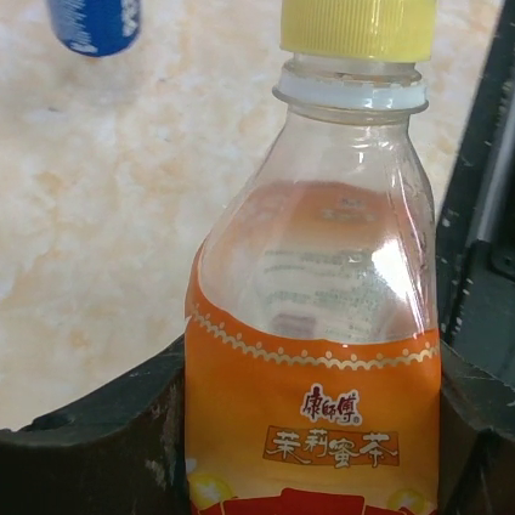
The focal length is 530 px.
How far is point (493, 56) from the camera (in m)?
0.52
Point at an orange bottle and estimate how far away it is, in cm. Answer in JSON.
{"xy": [312, 338], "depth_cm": 9.0}
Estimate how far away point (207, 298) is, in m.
0.10
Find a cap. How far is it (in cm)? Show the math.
Position in the image: (355, 22)
Opposite edges: (282, 16), (433, 28)
Size in pixels = √((433 − 282)² + (28 − 16)²) = 151 px
Real size ≈ 2.8 cm
Distance = focal length × real size / size in pixels = 530 × 2.8 / 151 = 9.8 cm
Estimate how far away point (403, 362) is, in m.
0.09
